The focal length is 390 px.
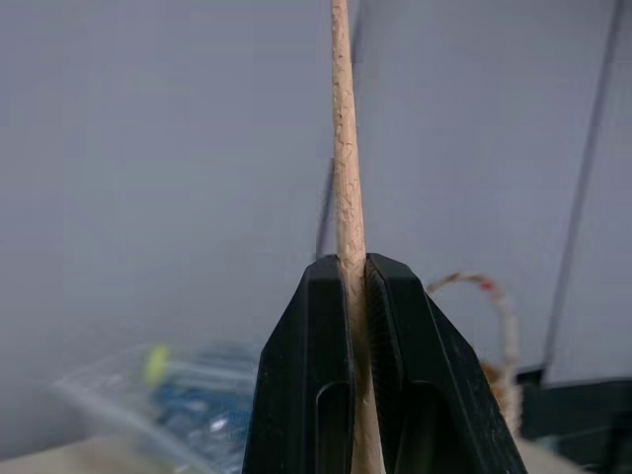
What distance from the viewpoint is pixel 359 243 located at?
0.094m

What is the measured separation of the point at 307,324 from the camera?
67 millimetres

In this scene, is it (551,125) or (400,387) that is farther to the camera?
(551,125)

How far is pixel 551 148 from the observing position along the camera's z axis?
834mm

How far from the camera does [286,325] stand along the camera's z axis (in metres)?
0.069

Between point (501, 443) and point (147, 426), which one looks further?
point (147, 426)

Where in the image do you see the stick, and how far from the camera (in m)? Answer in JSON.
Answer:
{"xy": [346, 198], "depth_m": 0.098}

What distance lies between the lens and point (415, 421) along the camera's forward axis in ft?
0.198

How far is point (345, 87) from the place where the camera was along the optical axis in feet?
0.344

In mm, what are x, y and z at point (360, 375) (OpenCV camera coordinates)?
(9, 28, 80)

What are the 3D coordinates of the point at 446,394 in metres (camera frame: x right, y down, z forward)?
(0.019, 0.023, 0.058)

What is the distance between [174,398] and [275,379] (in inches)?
13.32

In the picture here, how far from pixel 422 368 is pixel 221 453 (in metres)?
0.321

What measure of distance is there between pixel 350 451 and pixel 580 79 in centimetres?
103.7

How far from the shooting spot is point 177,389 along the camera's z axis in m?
0.361

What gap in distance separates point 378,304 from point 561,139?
95.2 centimetres

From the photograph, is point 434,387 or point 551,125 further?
point 551,125

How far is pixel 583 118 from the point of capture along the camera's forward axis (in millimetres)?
851
